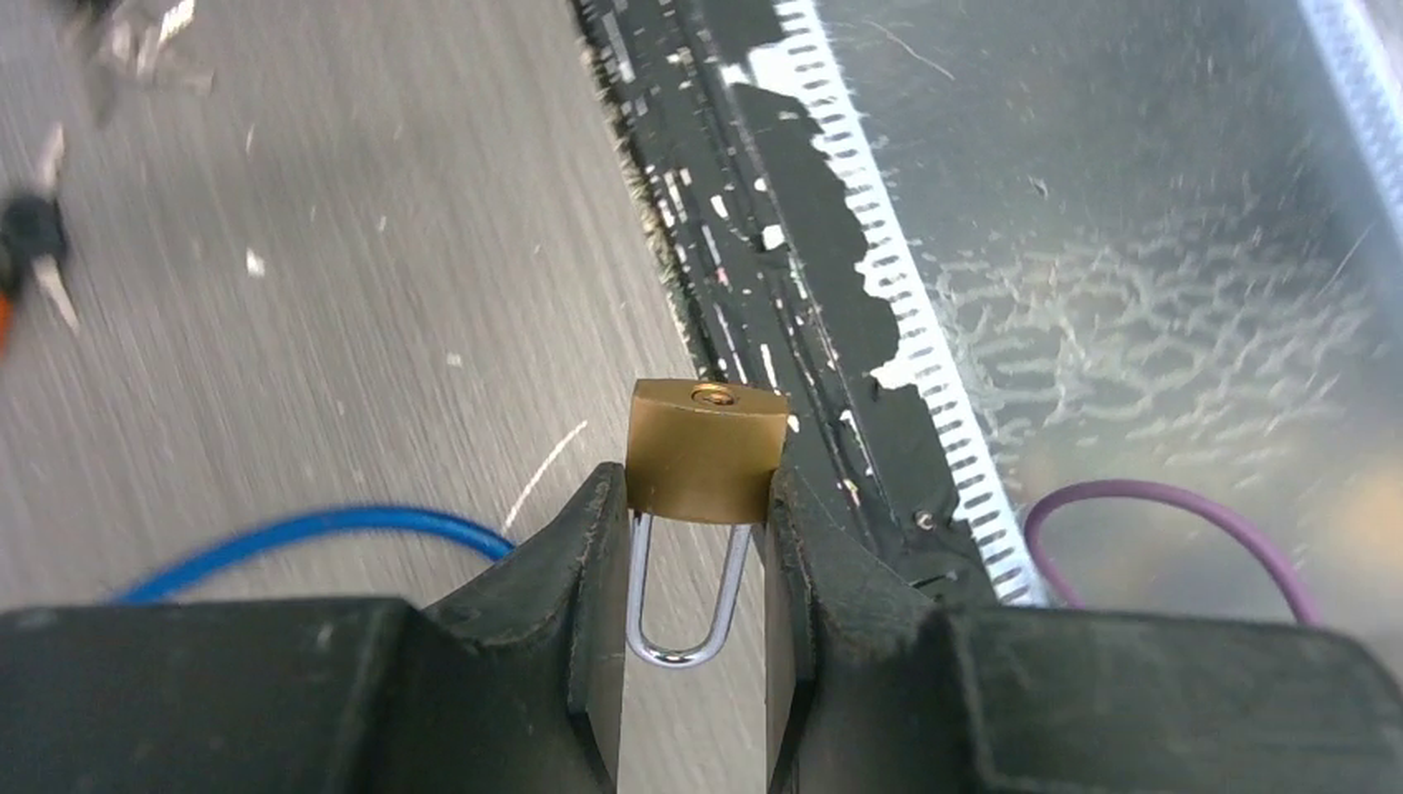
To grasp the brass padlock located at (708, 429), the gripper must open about 29 mm.
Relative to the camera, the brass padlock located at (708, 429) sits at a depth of 131 mm.
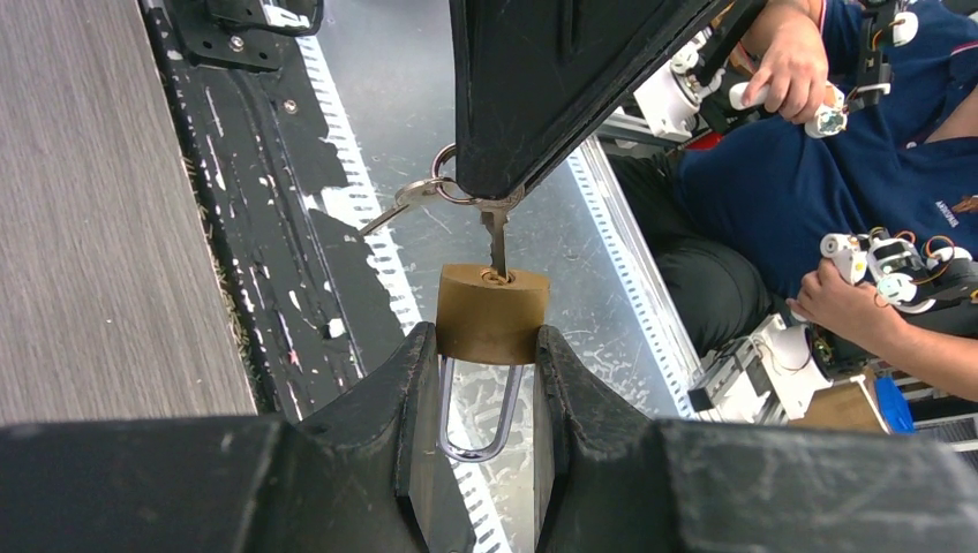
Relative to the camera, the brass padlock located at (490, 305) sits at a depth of 131 mm.
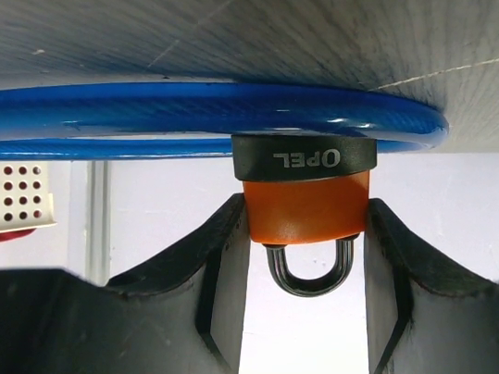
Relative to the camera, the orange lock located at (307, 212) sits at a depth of 121 mm.
